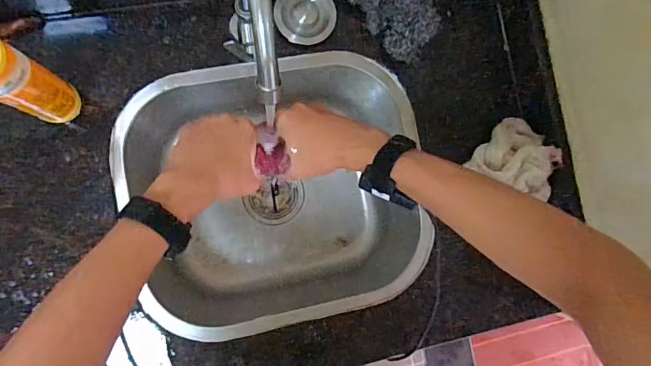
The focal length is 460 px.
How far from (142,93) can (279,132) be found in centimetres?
22.5

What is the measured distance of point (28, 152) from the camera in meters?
0.589

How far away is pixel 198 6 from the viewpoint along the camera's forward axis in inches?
24.20

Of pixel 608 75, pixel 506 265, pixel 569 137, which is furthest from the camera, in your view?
pixel 569 137

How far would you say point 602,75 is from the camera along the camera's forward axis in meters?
0.562

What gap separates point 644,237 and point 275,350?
0.490 m

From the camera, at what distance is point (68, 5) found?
58.4 cm

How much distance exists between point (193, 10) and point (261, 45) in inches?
12.00

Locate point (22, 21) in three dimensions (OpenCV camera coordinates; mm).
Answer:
(-391, -208, 588)

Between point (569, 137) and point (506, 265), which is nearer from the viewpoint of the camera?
point (506, 265)

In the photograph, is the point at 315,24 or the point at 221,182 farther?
the point at 315,24

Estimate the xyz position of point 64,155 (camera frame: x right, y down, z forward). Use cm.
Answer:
(-33.9, -3.6, 59.2)

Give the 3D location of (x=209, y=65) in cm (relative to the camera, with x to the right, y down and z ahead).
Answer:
(-16.1, -16.2, 62.9)

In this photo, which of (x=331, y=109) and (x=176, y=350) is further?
(x=331, y=109)

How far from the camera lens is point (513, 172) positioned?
2.087 ft

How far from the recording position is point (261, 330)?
0.626 metres

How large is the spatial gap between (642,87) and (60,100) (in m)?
0.664

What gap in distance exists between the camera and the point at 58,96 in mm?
517

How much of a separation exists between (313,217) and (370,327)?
0.250 m

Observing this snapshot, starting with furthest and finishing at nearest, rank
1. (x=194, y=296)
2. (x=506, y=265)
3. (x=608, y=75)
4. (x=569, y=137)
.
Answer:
(x=194, y=296)
(x=569, y=137)
(x=608, y=75)
(x=506, y=265)

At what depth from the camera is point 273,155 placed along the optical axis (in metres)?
0.499

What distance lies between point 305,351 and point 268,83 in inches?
15.63

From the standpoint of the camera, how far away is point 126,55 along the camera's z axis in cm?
61.2
